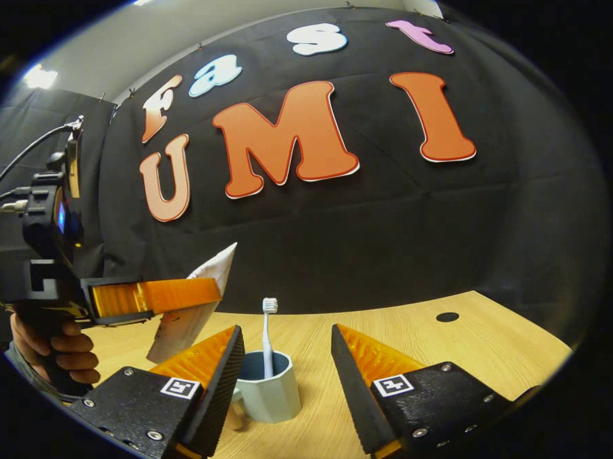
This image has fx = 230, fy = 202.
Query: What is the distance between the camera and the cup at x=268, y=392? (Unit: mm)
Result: around 153 mm
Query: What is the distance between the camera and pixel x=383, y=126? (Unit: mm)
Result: around 455 mm
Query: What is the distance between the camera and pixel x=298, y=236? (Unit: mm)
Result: around 565 mm
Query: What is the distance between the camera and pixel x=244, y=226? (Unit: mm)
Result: around 600 mm
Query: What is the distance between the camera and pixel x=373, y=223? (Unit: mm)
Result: around 511 mm
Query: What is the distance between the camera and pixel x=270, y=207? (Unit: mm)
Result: around 569 mm
